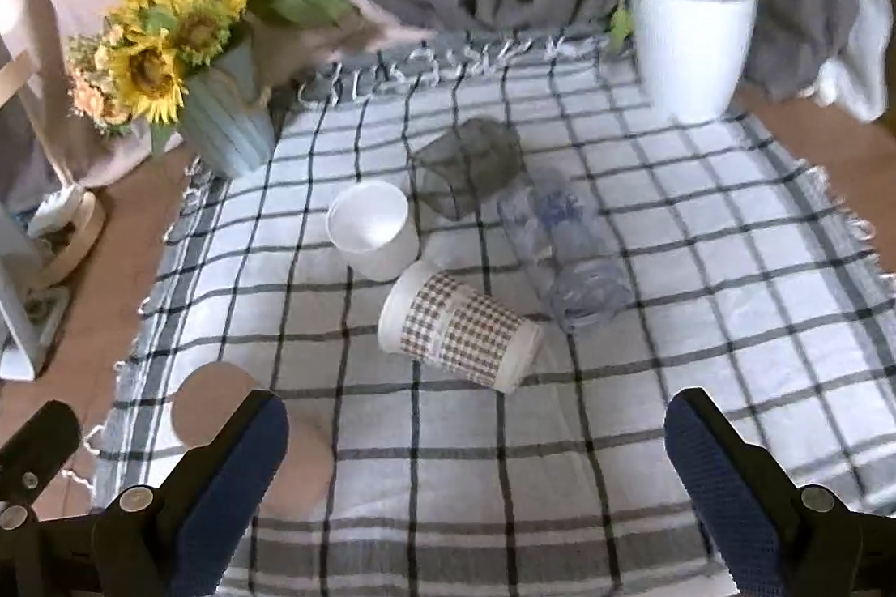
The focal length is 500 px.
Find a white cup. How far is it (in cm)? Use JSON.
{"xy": [371, 223], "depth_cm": 38.3}
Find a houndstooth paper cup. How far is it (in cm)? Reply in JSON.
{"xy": [434, 318], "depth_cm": 31.2}
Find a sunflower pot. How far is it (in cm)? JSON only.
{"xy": [223, 121], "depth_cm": 50.2}
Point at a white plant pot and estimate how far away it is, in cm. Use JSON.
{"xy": [691, 40], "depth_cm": 42.2}
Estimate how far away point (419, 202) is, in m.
0.479
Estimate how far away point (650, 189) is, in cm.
44.1
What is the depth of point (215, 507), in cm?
7.6
